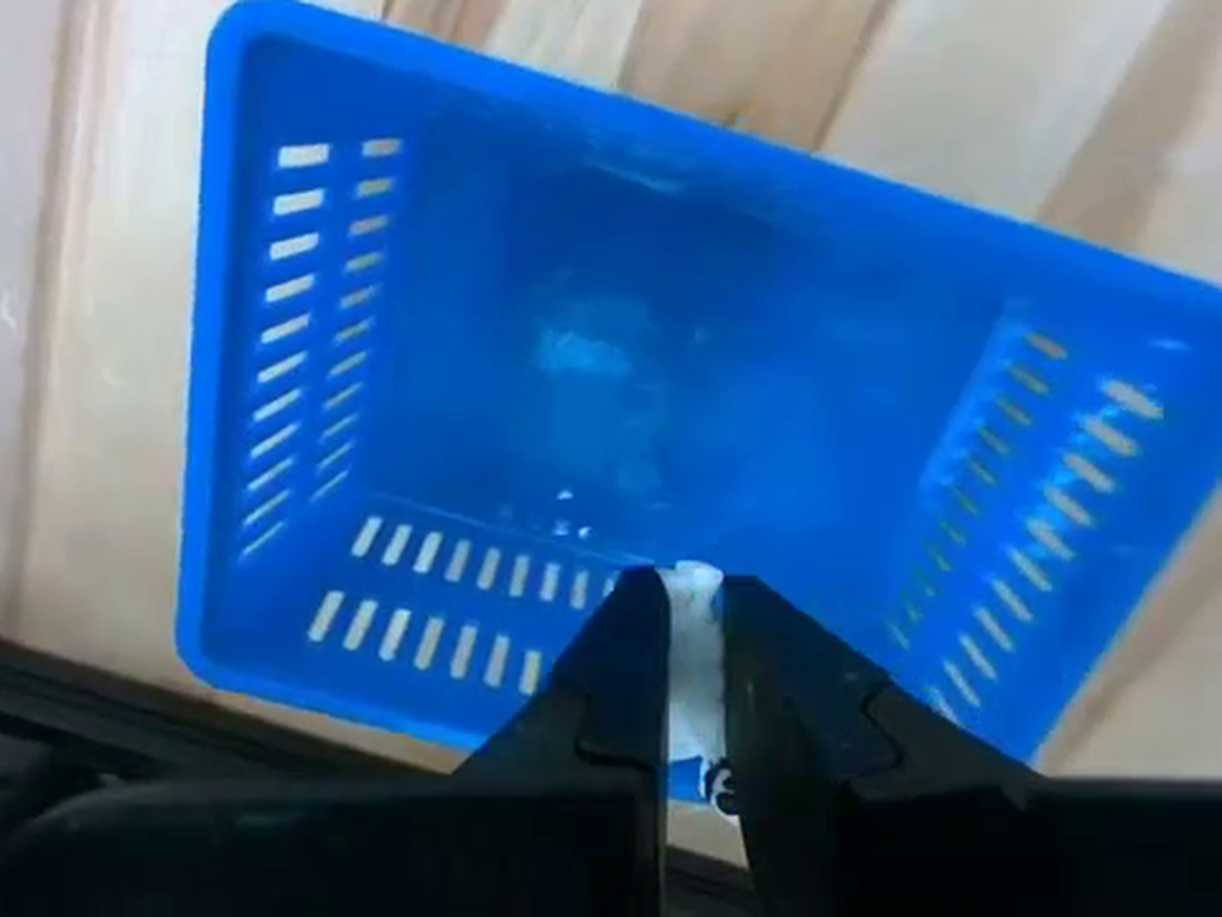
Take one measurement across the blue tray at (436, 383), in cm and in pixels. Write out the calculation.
True size ≈ 14.9 cm
Edge pixels: (194, 324), (1134, 603)
Size in pixels = sqrt((1134 - 194)^2 + (603 - 324)^2) = 981 px
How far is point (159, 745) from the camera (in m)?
0.212
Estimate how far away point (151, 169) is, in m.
0.162
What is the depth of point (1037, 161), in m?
0.156
